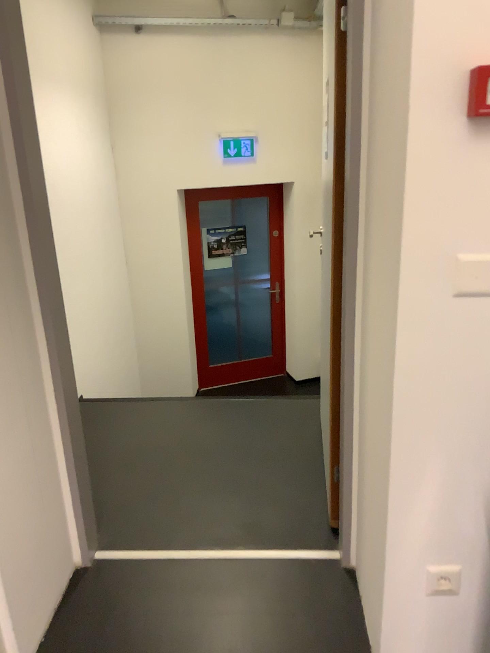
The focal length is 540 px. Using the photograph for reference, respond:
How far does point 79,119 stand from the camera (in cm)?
367

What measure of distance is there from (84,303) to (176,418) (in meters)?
1.31

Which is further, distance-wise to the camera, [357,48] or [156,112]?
[156,112]

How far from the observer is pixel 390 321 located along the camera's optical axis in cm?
122

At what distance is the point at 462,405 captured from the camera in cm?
120

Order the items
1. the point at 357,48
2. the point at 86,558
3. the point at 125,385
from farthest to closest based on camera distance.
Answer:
the point at 125,385 → the point at 86,558 → the point at 357,48

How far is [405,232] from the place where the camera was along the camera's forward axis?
1.09 metres

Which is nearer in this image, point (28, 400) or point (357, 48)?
point (357, 48)

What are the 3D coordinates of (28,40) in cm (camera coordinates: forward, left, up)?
(294, 118, 152)

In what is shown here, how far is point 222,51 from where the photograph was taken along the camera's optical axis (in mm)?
4574

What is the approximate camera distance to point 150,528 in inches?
83.2

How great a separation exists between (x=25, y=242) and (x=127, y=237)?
3.25 metres

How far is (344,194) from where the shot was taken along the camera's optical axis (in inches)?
66.5

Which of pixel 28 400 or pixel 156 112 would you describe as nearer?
pixel 28 400

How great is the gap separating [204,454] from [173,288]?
2.50 metres

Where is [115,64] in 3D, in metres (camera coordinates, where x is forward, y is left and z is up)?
(4.31, 1.03, 2.04)

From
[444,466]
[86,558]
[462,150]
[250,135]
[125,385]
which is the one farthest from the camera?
[250,135]

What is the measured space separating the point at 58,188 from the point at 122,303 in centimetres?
146

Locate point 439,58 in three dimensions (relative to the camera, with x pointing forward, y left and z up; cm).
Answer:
(101, -36, 49)

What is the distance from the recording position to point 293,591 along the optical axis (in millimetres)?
1781

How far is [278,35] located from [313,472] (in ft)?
12.7

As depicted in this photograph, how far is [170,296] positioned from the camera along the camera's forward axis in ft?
16.2

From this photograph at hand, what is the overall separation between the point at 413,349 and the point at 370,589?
78 centimetres
